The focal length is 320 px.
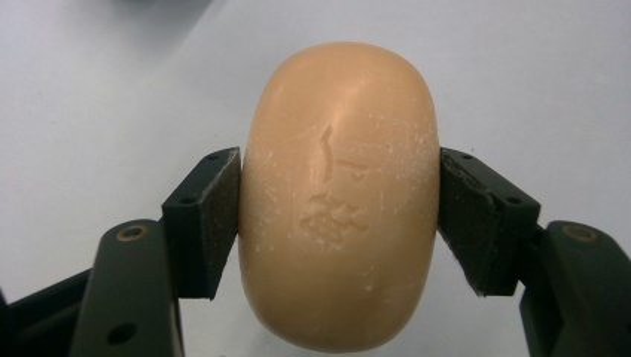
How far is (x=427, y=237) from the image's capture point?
9.0 centimetres

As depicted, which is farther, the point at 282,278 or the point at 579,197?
the point at 579,197

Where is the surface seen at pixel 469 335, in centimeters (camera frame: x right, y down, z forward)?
(7.9, 8.1, 16.6)

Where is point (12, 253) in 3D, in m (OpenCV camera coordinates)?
(-0.176, 0.043, 0.186)

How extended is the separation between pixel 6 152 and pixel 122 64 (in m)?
0.088

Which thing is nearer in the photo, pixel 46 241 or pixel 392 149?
pixel 392 149

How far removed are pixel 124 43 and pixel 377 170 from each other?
0.198 metres

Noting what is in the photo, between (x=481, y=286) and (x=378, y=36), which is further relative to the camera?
(x=378, y=36)

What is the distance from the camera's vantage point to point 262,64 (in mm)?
194

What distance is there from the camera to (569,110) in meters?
0.180

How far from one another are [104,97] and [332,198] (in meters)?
0.186

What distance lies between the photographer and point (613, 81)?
0.594ft

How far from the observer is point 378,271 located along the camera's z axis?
8.0cm

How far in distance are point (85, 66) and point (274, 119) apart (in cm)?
18.1

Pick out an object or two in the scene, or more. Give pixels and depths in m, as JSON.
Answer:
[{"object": "soap", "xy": [338, 201], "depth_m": 0.079}]

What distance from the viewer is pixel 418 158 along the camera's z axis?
0.281 ft

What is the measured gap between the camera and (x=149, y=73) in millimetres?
197

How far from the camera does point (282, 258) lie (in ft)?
0.269
